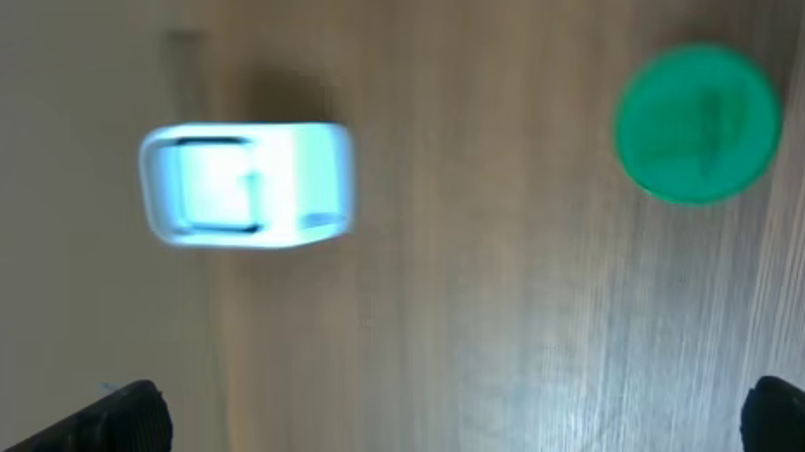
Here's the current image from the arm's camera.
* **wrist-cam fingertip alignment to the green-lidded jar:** right: 10 cm / up: 0 cm
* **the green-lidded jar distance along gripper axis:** 16 cm
